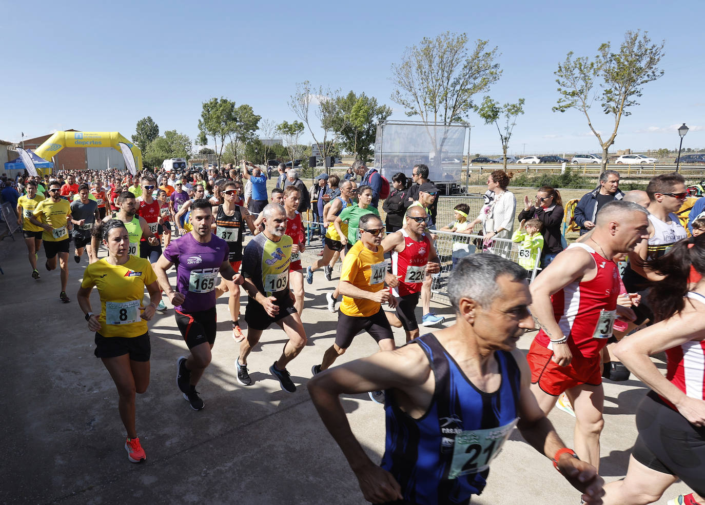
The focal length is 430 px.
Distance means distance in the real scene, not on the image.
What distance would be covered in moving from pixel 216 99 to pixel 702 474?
50.5 meters

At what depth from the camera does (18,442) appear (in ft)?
12.1

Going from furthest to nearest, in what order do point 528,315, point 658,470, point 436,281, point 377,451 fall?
point 436,281 → point 377,451 → point 658,470 → point 528,315

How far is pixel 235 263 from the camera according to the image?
7.03 metres

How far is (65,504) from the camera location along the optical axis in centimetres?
303

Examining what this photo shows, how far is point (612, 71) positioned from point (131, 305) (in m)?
25.1

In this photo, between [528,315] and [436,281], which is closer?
[528,315]

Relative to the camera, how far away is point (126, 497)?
310 centimetres

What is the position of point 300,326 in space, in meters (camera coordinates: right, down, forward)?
(-0.54, 0.77, 4.48)

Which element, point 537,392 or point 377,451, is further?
point 377,451

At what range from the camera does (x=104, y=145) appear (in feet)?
109

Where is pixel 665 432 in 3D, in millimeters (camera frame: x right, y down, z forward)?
(1624, 937, 2250)

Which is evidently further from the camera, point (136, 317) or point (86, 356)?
point (86, 356)

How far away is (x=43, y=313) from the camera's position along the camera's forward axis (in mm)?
6840

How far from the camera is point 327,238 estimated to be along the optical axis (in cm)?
838

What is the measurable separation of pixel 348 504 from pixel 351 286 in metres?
1.79

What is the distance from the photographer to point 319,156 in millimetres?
25672

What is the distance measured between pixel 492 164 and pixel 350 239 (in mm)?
45703

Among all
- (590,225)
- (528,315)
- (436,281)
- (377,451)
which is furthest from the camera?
(436,281)

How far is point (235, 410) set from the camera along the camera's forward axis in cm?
427

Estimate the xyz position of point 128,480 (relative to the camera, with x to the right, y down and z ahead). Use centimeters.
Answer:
(-169, 172, 327)

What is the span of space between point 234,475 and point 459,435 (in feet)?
7.75

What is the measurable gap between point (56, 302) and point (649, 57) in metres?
25.4
